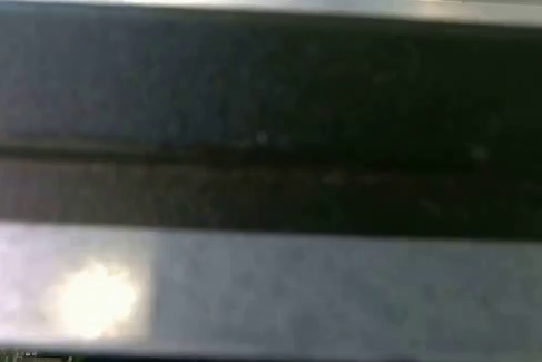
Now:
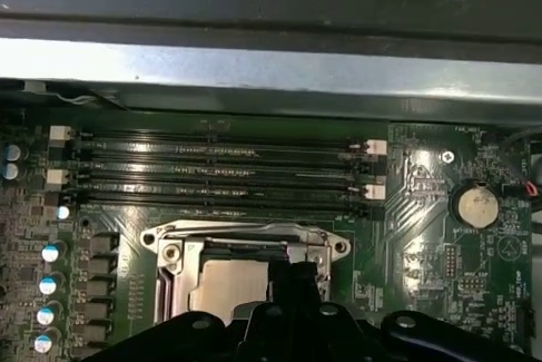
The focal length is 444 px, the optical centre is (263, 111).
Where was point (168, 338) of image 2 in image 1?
on the gripper
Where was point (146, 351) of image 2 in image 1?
on the gripper
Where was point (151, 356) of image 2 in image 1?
on the gripper
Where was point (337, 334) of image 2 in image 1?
on the gripper
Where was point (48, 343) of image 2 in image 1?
out of view
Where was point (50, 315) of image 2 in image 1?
out of view
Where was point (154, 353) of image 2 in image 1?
on the gripper
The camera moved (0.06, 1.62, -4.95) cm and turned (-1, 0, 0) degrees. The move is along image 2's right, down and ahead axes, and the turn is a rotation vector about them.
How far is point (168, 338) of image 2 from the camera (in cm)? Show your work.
In image 1: it moves with the camera, so can't triangulate
Depth: about 9.6 cm
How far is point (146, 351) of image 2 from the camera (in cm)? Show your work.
In image 1: it moves with the camera, so can't triangulate
Depth: about 9.1 cm
